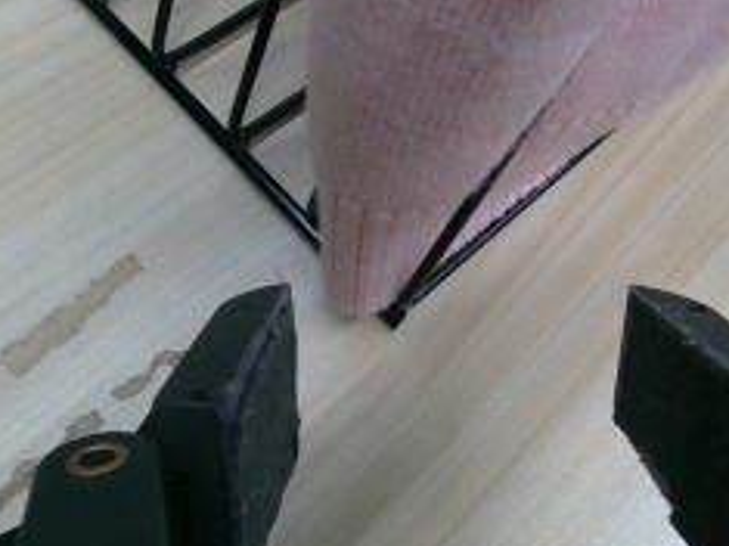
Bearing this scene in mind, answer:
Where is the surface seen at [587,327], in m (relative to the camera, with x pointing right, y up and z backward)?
(0.058, -0.014, -0.170)

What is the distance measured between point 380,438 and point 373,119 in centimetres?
8.2

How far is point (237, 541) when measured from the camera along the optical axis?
0.241 ft

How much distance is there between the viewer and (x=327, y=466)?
6.12 inches

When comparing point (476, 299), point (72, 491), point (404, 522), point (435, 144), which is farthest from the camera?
point (476, 299)

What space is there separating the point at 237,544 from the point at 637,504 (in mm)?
116

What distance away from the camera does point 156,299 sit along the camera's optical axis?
16.9 cm

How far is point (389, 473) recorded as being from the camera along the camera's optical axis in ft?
0.510

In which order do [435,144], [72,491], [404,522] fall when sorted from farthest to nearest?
[404,522] > [435,144] > [72,491]

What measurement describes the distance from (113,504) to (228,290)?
0.111m

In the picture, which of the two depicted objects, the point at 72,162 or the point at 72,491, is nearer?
the point at 72,491

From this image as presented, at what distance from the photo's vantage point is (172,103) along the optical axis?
0.622 feet

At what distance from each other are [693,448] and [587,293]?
95 millimetres

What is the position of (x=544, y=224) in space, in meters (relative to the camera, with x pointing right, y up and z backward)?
(0.049, 0.013, -0.181)

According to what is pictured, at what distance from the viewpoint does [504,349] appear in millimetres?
167

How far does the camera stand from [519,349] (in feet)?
0.550

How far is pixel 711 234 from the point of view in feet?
0.596

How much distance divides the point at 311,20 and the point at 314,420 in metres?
0.092

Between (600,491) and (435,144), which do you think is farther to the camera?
(600,491)

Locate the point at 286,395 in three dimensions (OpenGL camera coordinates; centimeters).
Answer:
(-1.1, -1.8, -9.8)

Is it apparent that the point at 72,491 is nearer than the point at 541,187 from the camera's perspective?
Yes

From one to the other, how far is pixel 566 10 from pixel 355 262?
0.222 ft

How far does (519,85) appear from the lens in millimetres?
97
